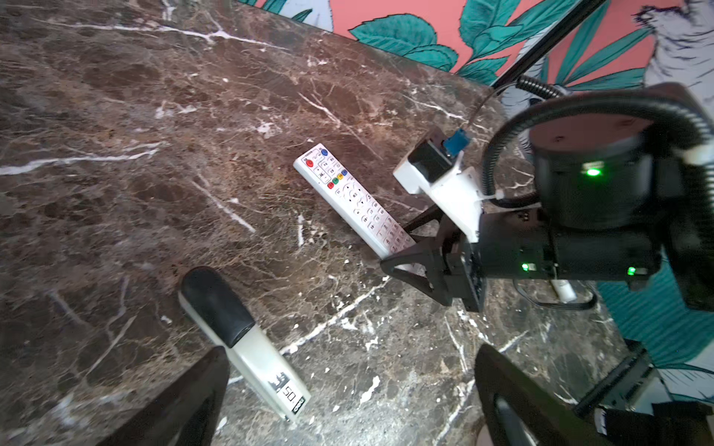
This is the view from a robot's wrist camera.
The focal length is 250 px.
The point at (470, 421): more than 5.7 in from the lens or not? yes
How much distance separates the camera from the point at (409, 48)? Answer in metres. roughly 0.628 m
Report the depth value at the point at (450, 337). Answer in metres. roughly 0.350 m
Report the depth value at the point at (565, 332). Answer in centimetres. roughly 46.7 cm
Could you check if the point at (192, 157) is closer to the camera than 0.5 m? yes
